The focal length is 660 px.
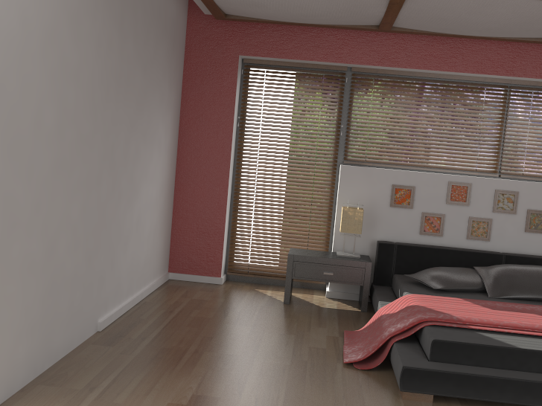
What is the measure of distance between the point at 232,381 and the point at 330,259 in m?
2.10

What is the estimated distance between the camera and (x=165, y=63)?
5378 millimetres

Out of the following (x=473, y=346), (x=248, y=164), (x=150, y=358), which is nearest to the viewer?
(x=473, y=346)

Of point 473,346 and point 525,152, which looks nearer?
point 473,346

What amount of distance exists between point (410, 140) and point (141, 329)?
10.1ft

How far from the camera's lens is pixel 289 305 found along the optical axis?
5474mm

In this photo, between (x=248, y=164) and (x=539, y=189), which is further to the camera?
(x=248, y=164)

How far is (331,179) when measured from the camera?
20.2 feet

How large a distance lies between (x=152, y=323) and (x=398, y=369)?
5.97ft

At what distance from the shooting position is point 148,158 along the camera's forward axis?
5.12m

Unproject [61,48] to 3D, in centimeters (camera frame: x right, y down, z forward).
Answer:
(-105, -77, 332)

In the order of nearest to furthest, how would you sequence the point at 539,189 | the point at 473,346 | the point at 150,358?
the point at 473,346
the point at 150,358
the point at 539,189

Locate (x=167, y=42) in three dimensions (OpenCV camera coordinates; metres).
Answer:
(-0.84, -1.31, 5.39)

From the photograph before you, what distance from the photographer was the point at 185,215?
20.0ft

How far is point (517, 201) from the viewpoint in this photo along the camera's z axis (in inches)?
226

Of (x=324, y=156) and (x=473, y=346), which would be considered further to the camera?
(x=324, y=156)

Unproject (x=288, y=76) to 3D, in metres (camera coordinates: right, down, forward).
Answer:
(0.16, -1.18, 6.14)

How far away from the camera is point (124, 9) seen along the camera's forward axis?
424cm

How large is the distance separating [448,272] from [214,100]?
8.39 feet

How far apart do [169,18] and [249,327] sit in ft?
8.40

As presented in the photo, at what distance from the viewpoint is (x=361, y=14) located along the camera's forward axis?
5.00 m

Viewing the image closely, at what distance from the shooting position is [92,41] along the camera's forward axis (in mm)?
3735

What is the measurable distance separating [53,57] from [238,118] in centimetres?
308
